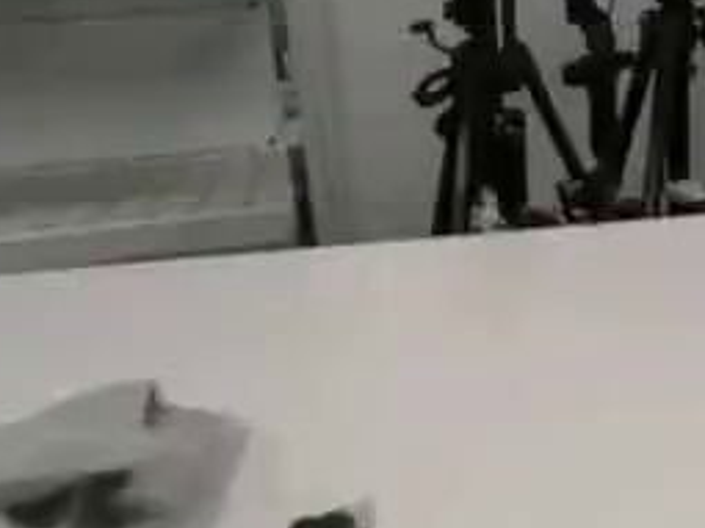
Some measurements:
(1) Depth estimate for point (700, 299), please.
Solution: Roughly 51.9 centimeters.
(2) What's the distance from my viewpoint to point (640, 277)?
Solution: Roughly 56.8 centimeters.
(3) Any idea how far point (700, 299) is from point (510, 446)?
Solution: Roughly 19.6 centimeters.
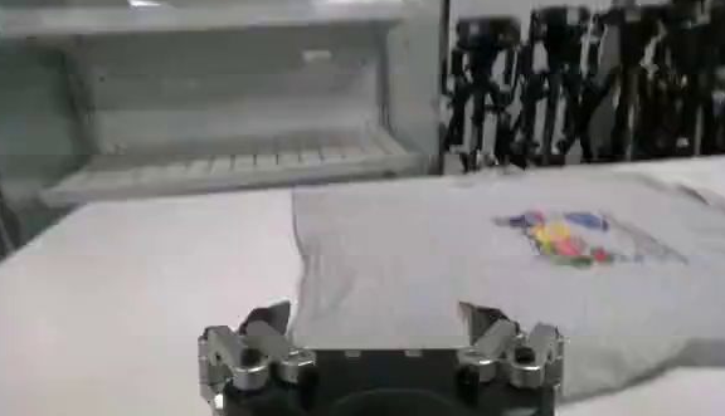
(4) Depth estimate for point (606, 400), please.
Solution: Roughly 27.9 centimeters.
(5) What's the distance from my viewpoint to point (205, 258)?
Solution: Roughly 47.9 centimeters.
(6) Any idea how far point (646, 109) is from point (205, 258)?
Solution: Roughly 148.3 centimeters.
